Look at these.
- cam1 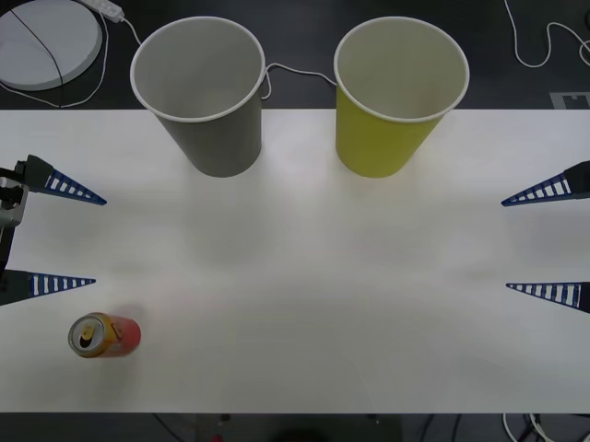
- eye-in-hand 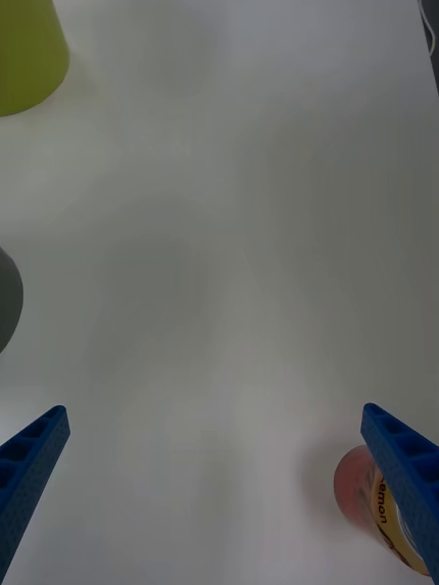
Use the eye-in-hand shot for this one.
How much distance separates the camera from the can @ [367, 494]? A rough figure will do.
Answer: Approx. 235 mm.
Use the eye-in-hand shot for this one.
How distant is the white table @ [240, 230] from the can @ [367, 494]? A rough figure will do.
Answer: Approx. 260 mm.
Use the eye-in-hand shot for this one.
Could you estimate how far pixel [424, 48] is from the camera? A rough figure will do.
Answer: Approx. 484 mm.
